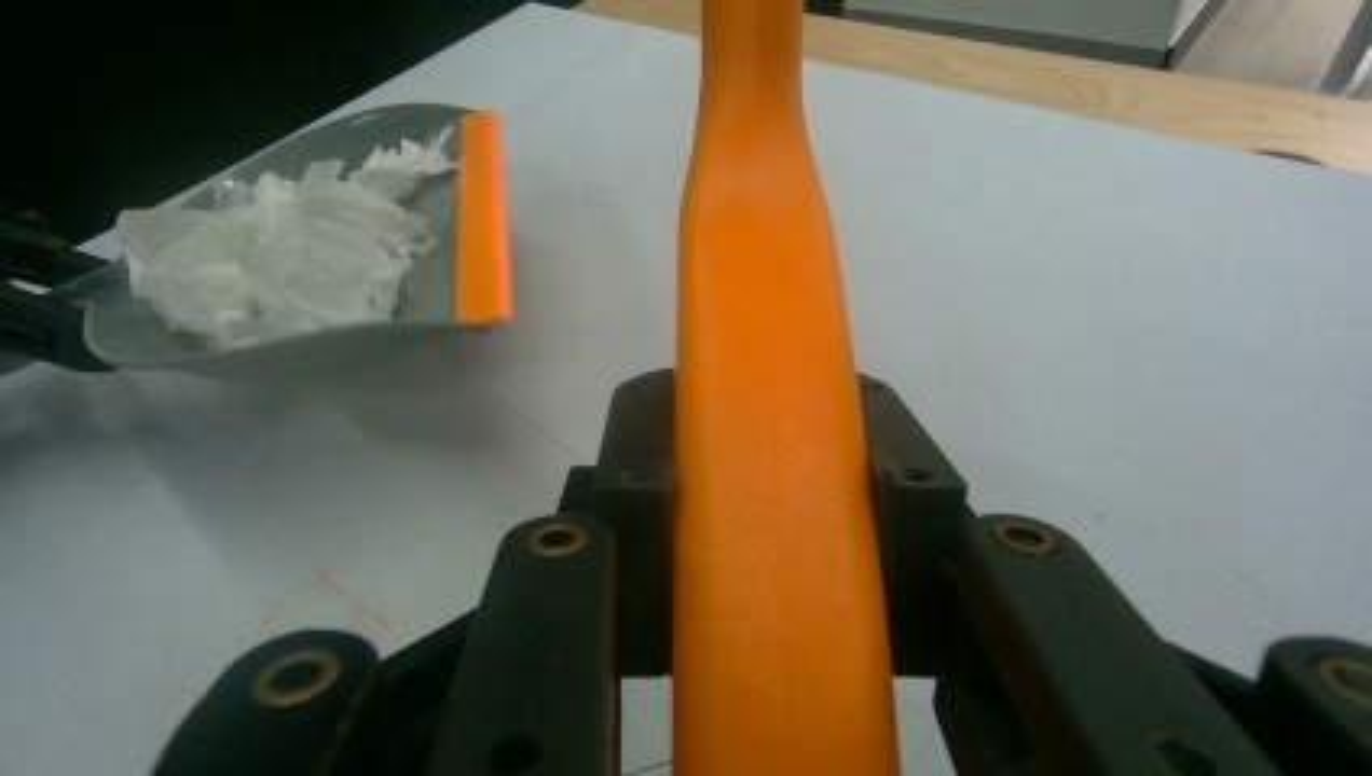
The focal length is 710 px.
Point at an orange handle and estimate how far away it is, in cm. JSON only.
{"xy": [778, 606], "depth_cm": 7.4}
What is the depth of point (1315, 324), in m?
0.249
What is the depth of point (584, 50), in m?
0.510
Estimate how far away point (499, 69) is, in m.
0.512
